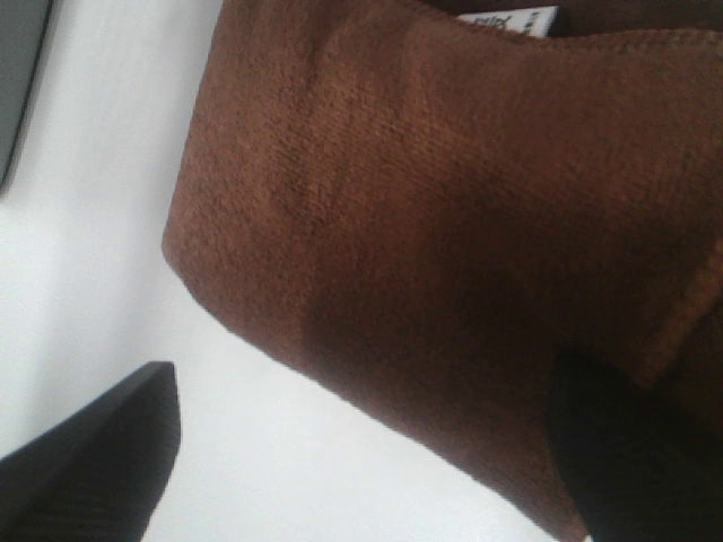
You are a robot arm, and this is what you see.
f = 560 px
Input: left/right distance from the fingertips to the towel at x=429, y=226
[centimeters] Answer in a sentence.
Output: The lateral shift required before the jaws line up with the towel at x=429, y=226 is 1.6 cm to the right.
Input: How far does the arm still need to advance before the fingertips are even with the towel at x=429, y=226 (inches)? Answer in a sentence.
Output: Moving straight along its axis, the tool tip reaches the level of the towel at x=429, y=226 after 0.8 in.
